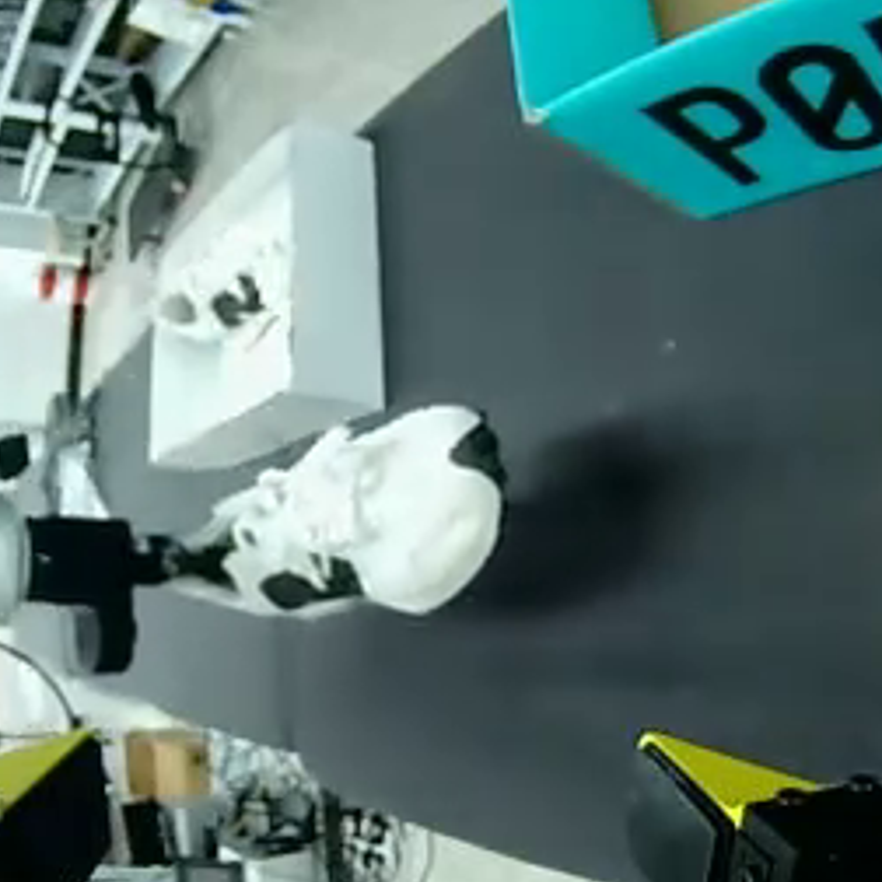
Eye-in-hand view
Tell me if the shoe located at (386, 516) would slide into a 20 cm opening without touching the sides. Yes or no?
Yes.
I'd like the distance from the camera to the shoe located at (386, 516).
About 40.1 cm.
